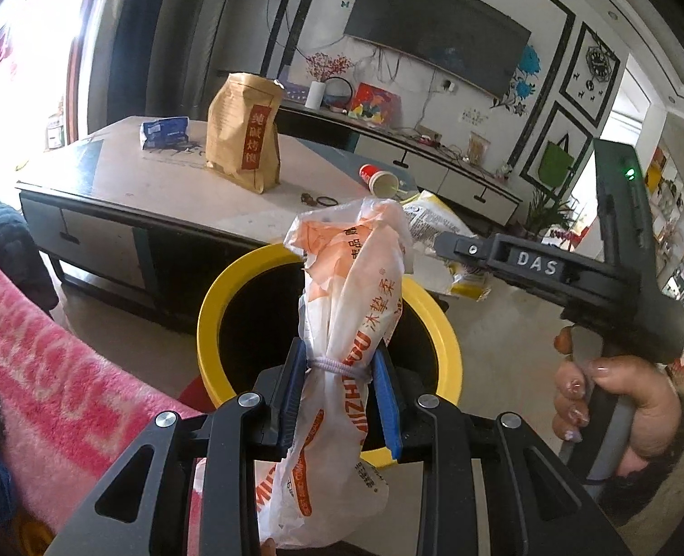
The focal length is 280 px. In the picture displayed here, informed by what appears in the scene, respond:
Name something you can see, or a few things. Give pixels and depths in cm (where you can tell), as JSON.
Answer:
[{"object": "wrapper", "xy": [432, 226], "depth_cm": 19.6}, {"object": "pink blanket", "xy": [46, 367]}, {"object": "yellow-rimmed trash bin", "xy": [212, 308], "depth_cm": 23.6}]

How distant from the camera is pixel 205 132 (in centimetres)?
79.7

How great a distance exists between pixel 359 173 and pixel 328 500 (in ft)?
2.679

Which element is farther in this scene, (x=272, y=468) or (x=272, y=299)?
(x=272, y=299)

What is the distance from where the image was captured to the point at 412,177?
99.6 centimetres

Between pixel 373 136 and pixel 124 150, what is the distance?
1.387 m

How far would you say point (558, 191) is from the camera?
73.19 inches

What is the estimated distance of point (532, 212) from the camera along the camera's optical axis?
1.948m

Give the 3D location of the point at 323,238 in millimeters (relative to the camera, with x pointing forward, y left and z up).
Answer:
(129, 8, 18)

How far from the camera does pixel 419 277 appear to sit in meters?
0.519

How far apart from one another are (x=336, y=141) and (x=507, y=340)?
1513 mm

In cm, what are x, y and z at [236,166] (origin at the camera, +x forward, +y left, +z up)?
(53.7, 22.6, 24.0)

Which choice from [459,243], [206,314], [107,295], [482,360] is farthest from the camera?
[482,360]

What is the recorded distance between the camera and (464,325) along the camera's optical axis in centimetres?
121.1

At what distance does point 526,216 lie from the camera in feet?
6.630

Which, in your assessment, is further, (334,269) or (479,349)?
(479,349)

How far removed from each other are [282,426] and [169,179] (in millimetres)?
647

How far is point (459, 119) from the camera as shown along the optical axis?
172.4 centimetres
